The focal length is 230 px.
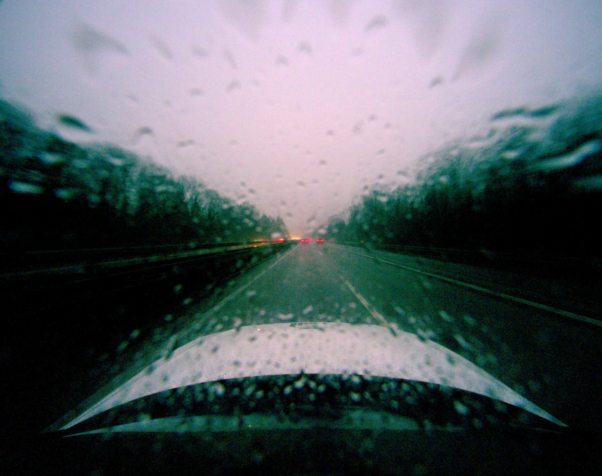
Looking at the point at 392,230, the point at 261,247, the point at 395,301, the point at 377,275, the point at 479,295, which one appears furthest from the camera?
the point at 392,230

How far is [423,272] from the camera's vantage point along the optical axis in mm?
10020

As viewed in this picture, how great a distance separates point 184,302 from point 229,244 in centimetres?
643

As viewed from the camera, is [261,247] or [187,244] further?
[261,247]

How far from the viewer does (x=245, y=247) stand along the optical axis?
15742 millimetres

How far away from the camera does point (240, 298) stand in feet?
19.3

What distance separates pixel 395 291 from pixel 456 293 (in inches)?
61.5

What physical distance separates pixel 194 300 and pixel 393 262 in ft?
37.2

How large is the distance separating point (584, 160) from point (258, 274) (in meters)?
26.0

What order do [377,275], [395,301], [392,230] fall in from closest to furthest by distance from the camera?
[395,301] → [377,275] → [392,230]

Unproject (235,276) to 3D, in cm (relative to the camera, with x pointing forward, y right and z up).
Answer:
(923, -287, -159)

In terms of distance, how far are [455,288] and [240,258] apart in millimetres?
12078

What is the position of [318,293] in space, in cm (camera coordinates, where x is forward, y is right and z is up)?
(630, 37, -157)

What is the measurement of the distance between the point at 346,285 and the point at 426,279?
10.5 feet

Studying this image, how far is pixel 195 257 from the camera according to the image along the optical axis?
29.4ft

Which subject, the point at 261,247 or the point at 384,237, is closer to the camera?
the point at 261,247

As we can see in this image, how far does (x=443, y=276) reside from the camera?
877 cm

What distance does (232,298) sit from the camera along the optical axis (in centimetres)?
590

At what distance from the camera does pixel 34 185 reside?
2609 cm

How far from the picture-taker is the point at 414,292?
6115 mm

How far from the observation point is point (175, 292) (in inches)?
227

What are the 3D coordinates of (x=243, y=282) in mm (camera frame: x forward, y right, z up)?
(7968, -2167, -1584)

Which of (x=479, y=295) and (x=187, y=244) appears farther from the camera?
(x=187, y=244)
